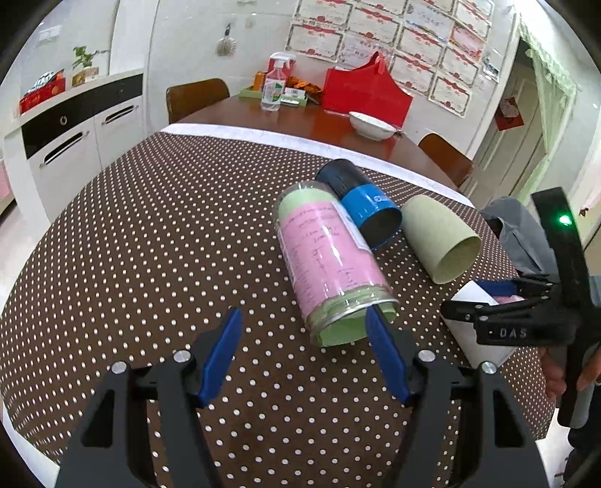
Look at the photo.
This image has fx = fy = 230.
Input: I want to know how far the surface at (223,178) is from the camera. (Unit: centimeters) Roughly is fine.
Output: about 30 centimeters
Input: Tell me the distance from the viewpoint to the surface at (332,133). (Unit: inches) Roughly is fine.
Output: about 23 inches
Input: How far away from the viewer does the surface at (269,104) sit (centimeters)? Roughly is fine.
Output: about 65 centimeters
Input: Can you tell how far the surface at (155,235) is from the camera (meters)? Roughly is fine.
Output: about 0.21 meters
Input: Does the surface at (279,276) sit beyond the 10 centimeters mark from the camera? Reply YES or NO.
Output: YES
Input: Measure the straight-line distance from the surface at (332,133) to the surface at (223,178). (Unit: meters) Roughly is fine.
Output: about 0.41 meters
